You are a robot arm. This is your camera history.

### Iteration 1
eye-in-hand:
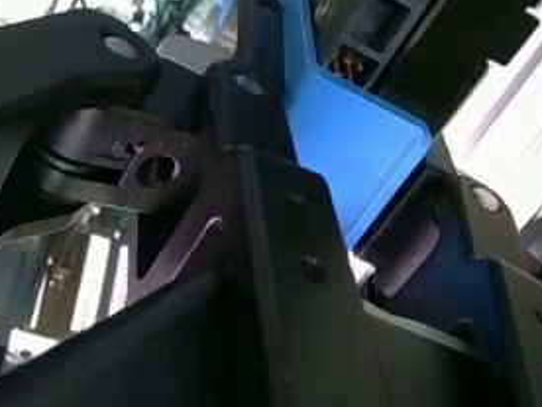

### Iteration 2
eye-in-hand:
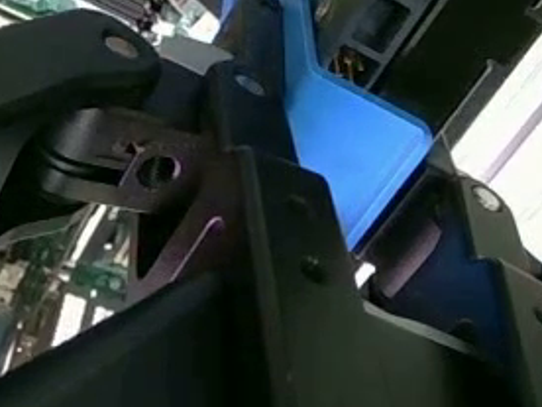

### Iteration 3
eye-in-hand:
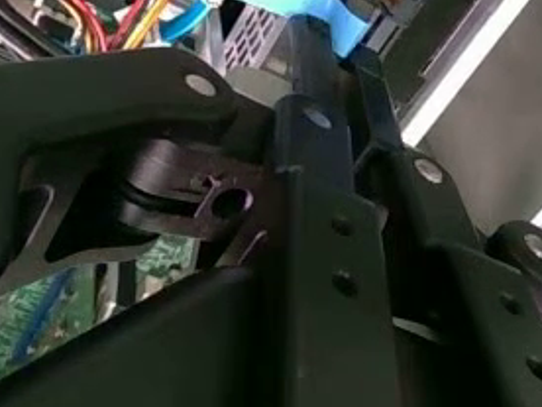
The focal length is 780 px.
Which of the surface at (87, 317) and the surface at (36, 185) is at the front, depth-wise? the surface at (36, 185)
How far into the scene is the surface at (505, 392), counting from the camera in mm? roughly 81 millimetres
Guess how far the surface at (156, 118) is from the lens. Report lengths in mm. roughly 102 millimetres
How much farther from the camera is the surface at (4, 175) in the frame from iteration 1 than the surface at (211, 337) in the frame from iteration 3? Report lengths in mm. 21 millimetres
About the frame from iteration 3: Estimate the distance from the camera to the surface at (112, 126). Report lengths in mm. roughly 96 millimetres
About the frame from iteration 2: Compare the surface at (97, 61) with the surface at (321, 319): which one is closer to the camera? the surface at (321, 319)
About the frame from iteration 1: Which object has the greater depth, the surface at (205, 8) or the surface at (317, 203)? the surface at (205, 8)
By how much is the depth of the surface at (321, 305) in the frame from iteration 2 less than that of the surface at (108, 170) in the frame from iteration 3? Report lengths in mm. 28 millimetres
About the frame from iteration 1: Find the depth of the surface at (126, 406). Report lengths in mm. roughly 69 millimetres
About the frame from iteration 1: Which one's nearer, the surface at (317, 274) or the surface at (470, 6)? the surface at (317, 274)
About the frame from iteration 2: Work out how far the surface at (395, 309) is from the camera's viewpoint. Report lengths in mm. roughly 126 millimetres
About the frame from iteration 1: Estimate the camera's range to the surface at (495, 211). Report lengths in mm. roughly 127 millimetres
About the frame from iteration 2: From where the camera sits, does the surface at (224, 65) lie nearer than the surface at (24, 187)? no
